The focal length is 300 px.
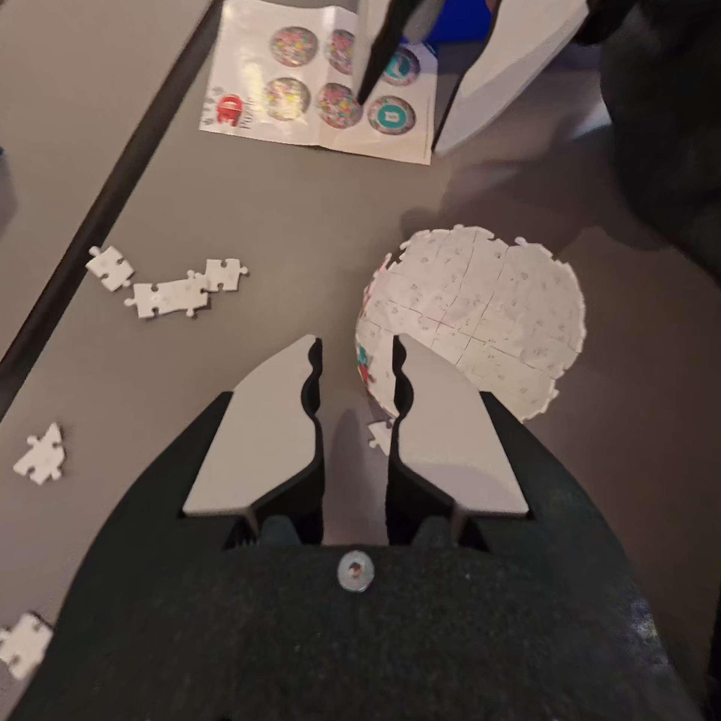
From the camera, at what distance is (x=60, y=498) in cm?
22.0

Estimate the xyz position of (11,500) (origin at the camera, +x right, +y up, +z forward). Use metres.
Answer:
(-0.250, -0.100, 0.217)

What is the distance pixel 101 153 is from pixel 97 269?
0.11m

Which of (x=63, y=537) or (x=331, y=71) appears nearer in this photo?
(x=63, y=537)

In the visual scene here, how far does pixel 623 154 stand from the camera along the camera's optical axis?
288 millimetres

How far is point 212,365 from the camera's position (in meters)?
0.24

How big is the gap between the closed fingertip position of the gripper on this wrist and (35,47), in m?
0.41

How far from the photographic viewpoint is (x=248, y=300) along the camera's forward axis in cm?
25.3

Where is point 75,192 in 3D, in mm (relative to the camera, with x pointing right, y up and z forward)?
(-238, 141, 253)

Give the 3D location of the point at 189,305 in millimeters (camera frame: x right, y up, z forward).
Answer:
(-138, 45, 245)

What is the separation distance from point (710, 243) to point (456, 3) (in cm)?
31.5

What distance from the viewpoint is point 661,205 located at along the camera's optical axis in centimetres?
27.5

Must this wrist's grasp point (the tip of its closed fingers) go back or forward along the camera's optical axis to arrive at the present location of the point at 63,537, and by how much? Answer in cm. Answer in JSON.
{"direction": "forward", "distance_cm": 7.3}

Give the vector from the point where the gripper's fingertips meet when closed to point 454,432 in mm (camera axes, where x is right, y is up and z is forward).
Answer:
(26, -28, -64)

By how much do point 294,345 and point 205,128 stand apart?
0.914ft

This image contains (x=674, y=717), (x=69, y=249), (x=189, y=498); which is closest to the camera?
(x=674, y=717)

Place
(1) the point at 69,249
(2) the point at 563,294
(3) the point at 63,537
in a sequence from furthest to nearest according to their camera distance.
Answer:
(1) the point at 69,249 > (3) the point at 63,537 > (2) the point at 563,294

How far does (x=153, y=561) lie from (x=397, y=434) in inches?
2.17

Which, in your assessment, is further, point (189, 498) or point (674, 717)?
point (189, 498)

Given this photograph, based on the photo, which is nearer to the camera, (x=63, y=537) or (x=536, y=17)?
(x=536, y=17)

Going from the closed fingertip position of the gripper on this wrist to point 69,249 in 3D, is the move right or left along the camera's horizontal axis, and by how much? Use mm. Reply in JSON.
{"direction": "left", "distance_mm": 236}

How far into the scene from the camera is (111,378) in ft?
0.77

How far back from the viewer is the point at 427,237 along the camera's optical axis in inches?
7.38

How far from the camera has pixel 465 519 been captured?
0.202 feet

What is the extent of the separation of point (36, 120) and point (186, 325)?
0.735ft

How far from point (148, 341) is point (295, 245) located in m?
0.14

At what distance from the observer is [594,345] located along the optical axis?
10.72 inches
